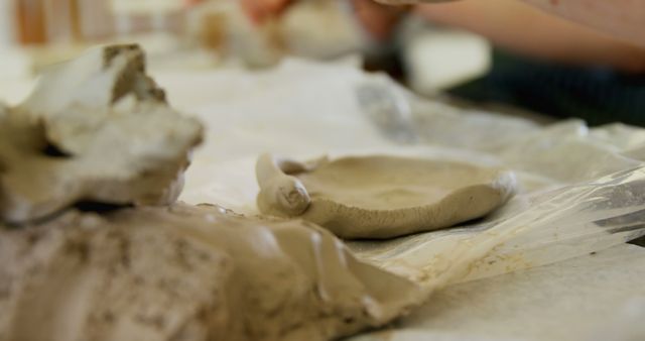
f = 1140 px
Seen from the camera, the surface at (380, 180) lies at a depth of 617 mm.
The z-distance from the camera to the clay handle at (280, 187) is 540 mm.
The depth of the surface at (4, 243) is 418 mm.
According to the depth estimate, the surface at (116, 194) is 426 mm from the camera.
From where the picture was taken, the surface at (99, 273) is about 419 mm away.
